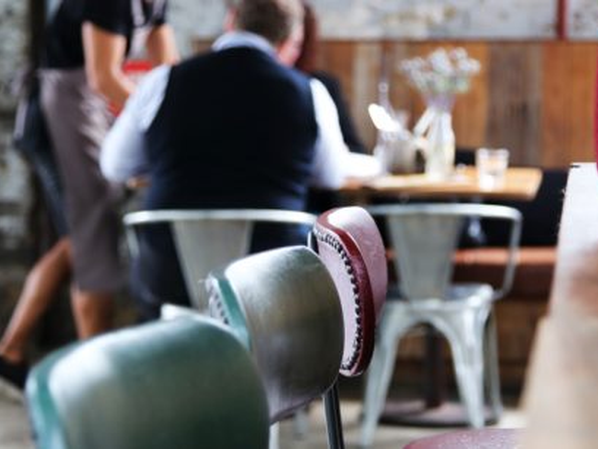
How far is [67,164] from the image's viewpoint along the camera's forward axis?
194 inches

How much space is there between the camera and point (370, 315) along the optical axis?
221 centimetres

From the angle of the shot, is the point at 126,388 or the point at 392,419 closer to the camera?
the point at 126,388

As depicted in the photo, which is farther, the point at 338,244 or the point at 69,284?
the point at 69,284

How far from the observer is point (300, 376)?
181 centimetres

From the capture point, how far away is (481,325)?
15.0 ft

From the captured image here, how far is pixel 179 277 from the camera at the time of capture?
4.04 meters

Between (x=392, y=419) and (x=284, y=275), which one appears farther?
(x=392, y=419)

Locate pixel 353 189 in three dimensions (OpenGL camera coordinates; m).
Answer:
(0.16, 0.10, -4.52)

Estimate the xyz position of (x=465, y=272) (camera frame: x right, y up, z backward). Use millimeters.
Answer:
(535, -155, -4998)

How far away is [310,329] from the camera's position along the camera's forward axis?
1.82 metres

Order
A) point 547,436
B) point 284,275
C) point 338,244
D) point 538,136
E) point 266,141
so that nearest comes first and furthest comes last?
point 547,436
point 284,275
point 338,244
point 266,141
point 538,136

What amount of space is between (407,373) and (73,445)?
169 inches

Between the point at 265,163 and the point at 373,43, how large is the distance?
182 centimetres

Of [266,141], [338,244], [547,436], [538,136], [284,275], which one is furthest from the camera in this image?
[538,136]

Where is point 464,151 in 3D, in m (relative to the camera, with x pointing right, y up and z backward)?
(0.59, 0.26, -5.52)

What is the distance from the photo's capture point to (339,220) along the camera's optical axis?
7.57ft

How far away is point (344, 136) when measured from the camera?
5.25 meters

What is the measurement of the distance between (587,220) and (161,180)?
95.1 inches

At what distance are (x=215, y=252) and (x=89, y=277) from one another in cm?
114

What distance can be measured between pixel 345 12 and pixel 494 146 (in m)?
0.79

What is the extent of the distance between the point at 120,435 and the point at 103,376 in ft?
0.15

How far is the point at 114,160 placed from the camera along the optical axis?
13.5 feet
